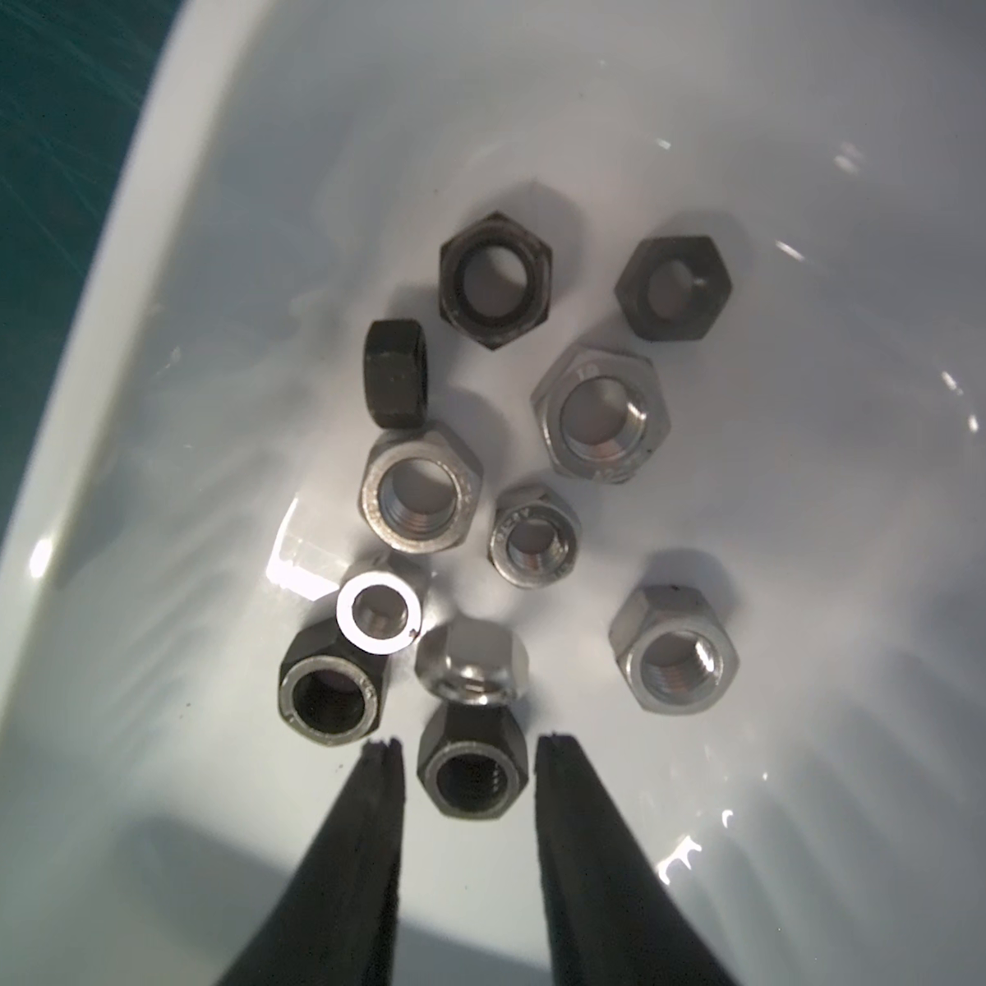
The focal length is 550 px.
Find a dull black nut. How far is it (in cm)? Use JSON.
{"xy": [396, 340], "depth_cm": 10.4}
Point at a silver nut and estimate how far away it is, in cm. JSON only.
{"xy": [670, 642], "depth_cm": 12.7}
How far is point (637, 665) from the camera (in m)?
0.12
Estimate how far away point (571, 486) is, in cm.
12.2
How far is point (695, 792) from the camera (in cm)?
14.3
